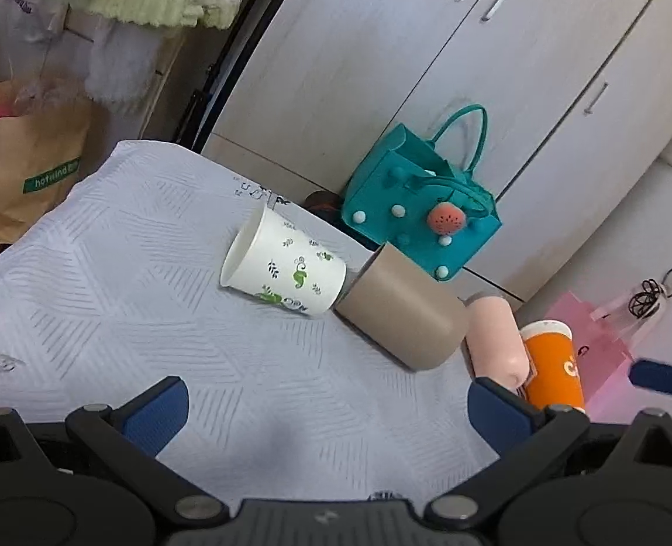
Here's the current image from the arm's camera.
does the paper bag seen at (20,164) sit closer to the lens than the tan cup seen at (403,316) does no
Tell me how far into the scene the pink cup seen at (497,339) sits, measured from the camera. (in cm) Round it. 44 cm
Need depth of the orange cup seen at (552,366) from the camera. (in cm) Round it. 47 cm
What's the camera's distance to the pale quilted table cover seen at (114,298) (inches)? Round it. 10 in
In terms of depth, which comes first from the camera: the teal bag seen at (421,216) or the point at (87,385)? the point at (87,385)
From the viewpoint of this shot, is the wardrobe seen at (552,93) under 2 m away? yes
